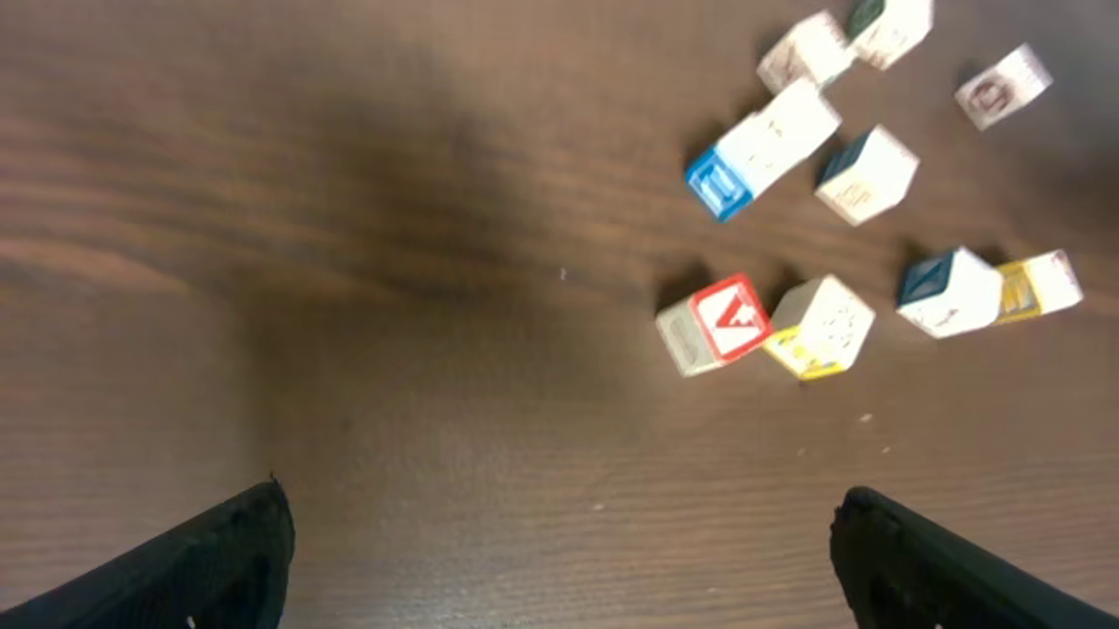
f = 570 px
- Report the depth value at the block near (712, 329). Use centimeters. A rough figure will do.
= 22
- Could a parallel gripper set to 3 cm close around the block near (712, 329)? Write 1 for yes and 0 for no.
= 0
